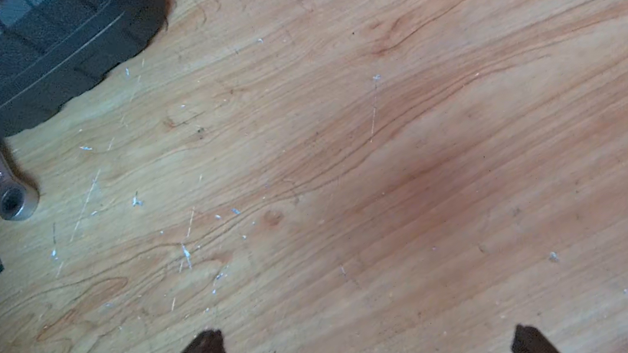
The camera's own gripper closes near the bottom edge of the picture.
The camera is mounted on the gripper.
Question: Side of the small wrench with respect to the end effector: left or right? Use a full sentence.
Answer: From the hand's current position, the small wrench is to the left.

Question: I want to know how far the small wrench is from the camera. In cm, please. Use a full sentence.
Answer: The small wrench has a depth from the camera of 22.2 centimeters.

